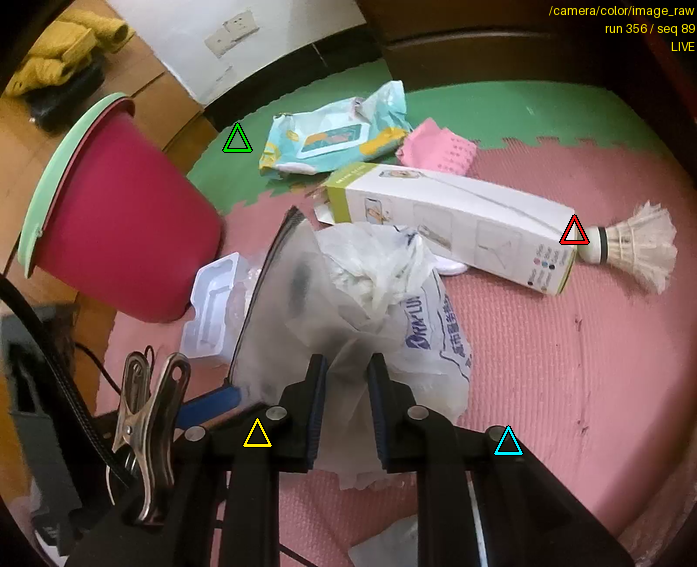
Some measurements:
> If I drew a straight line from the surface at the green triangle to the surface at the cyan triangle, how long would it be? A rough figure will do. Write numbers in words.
eighty-two centimetres
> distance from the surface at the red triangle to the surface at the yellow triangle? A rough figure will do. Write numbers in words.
eighteen centimetres
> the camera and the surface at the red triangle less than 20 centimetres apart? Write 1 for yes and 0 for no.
1
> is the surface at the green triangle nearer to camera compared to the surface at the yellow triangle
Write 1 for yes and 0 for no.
0
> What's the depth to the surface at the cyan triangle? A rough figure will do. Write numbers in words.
six centimetres
